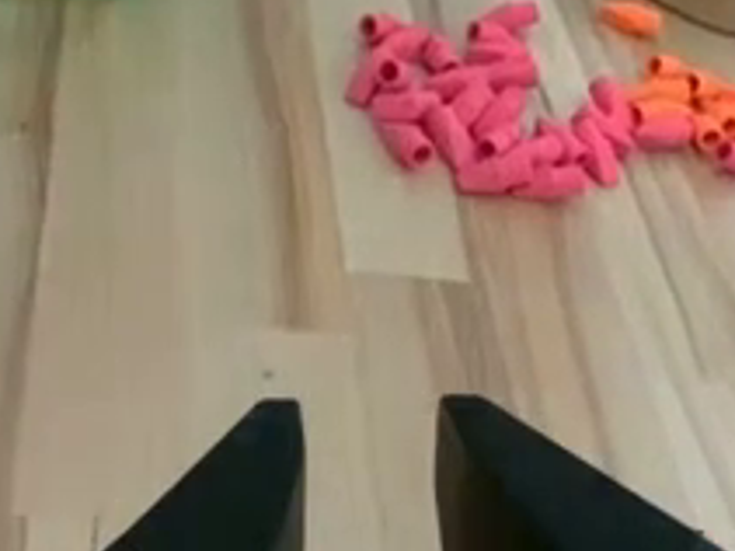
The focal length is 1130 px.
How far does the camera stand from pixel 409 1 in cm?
46.5

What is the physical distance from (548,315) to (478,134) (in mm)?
78

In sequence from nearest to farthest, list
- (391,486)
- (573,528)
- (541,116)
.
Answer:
(573,528)
(391,486)
(541,116)

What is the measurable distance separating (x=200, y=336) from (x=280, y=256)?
0.138 feet

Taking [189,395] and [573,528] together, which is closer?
[573,528]

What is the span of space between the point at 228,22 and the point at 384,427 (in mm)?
183

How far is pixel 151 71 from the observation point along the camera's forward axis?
0.390m

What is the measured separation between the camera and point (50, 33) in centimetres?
39.1

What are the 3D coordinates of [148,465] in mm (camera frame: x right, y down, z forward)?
(-56, 48, 286)

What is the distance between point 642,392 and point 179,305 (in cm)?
14.2

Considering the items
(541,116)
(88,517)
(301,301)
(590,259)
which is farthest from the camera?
(541,116)

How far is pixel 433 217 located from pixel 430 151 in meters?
0.027

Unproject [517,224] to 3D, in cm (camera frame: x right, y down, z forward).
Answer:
(4.9, -1.7, 38.7)

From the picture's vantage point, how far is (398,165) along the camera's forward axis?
39.2cm

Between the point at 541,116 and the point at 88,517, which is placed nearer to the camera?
the point at 88,517

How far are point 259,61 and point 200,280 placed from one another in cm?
11.4

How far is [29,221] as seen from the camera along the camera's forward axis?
0.329 meters

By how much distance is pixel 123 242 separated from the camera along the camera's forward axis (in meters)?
0.334

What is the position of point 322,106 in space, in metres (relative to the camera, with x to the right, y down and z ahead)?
(-0.017, -0.061, 0.404)

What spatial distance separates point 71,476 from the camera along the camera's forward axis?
27.7 cm

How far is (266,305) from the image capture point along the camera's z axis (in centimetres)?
33.2

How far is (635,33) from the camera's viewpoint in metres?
0.489

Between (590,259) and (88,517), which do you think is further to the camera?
(590,259)
